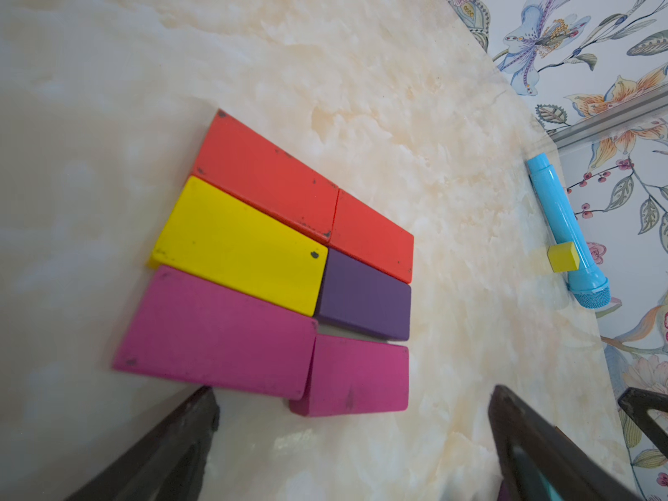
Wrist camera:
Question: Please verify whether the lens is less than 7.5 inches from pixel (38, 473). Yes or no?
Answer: yes

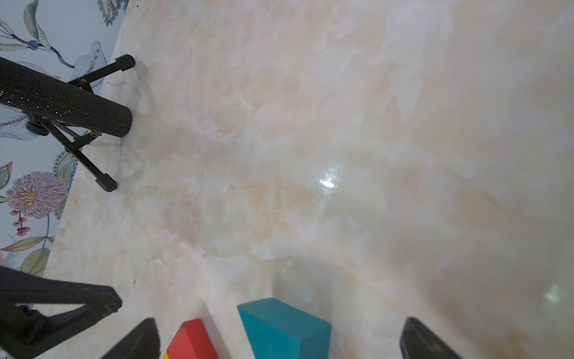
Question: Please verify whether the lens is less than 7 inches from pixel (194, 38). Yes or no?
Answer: no

